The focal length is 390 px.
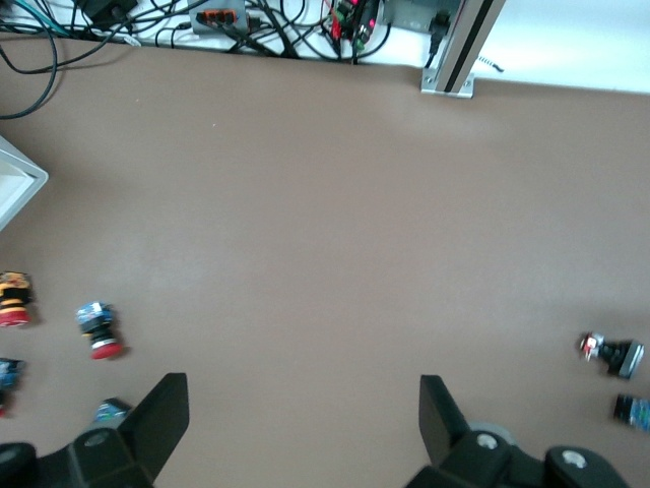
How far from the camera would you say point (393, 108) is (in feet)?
2.012

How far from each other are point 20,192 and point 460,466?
2.379 ft

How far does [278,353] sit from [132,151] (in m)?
0.390

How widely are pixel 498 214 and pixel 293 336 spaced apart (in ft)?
1.144

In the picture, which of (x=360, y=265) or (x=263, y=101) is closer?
(x=360, y=265)

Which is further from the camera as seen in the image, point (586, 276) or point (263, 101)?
point (263, 101)

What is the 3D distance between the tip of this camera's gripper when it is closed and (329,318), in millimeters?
400

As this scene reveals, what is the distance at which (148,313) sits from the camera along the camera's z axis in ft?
1.882

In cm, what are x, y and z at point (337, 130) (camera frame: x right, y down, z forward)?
(1.5, -18.3, 61.1)

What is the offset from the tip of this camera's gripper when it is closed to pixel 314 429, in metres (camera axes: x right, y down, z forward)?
(-0.009, 0.185, 0.372)

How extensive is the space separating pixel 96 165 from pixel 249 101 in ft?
0.859

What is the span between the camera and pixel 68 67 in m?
0.652

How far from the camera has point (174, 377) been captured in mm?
143

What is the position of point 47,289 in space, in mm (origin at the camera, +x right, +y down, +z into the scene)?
(-423, 61, 587)

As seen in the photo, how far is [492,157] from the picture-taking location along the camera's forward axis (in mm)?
594

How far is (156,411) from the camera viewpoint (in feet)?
0.408

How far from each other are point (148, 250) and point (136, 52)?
339mm

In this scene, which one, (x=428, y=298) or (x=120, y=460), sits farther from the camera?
(x=428, y=298)

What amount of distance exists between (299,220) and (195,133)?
0.219 metres

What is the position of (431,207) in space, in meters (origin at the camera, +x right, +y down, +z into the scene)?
(0.153, -0.060, 0.584)

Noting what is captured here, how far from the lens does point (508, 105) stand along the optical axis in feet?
1.992

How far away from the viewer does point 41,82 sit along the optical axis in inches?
25.57

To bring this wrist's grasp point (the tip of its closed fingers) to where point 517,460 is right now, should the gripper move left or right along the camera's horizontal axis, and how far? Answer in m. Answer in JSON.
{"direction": "right", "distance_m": 0.059}

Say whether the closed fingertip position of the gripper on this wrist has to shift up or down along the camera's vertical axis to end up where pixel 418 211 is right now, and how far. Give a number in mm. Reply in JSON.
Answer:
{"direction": "up", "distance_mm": 116}

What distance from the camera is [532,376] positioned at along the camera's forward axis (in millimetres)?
538
